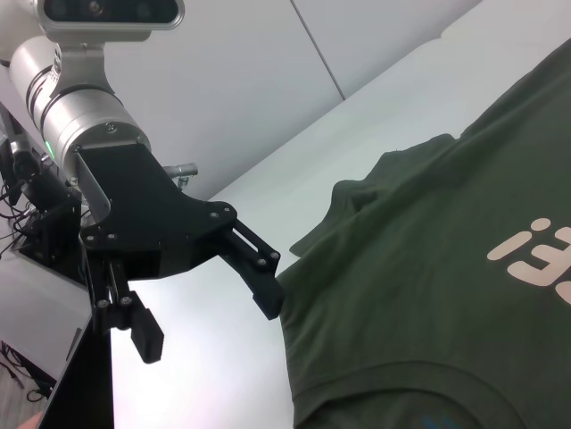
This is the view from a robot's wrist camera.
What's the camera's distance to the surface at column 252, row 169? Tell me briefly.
Roughly 80.2 centimetres from the viewpoint.
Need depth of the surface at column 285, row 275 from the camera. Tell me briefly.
Looks like 49.9 centimetres.
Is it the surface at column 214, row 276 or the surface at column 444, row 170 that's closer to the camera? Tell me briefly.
Closer: the surface at column 444, row 170
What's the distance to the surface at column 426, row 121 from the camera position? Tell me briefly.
Depth: 61.8 centimetres.
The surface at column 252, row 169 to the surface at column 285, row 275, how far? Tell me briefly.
About 33.2 centimetres apart.
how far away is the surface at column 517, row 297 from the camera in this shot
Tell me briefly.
Estimated at 36.0 centimetres.
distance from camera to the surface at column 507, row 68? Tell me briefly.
Somewhere near 61.2 centimetres.
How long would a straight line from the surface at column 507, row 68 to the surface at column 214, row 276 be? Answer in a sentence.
It's about 40.2 centimetres.
